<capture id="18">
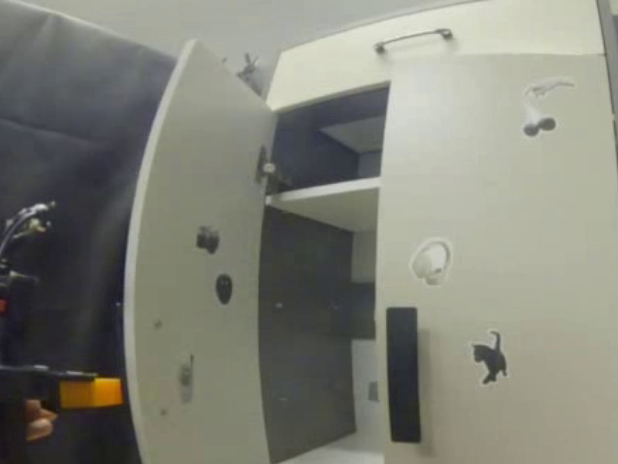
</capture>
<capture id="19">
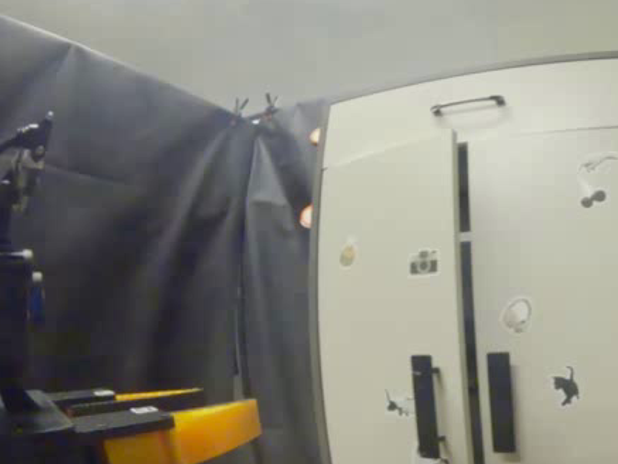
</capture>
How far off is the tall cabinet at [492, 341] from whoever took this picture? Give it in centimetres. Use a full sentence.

The tall cabinet at [492, 341] is at a depth of 51.0 cm.

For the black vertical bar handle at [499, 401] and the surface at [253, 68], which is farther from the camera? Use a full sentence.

In terms of distance to the camera, between the black vertical bar handle at [499, 401] and the surface at [253, 68] the larger belongs to the surface at [253, 68].

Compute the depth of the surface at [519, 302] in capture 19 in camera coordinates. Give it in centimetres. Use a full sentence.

As far as I can tell, the surface at [519, 302] in capture 19 is 50.6 cm from the camera.

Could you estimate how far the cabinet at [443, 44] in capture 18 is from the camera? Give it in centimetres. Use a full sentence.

The cabinet at [443, 44] in capture 18 lies at roughly 56.3 cm from the camera.

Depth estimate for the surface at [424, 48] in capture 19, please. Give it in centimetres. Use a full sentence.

Relative to the camera, the surface at [424, 48] in capture 19 sits at a depth of 235.9 cm.

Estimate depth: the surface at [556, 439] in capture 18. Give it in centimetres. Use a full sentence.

The estimated depth of the surface at [556, 439] in capture 18 from the camera is 35.0 cm.

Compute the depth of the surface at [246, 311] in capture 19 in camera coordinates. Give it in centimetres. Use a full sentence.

Along the camera's viewing axis, the surface at [246, 311] in capture 19 is 114.1 cm out.

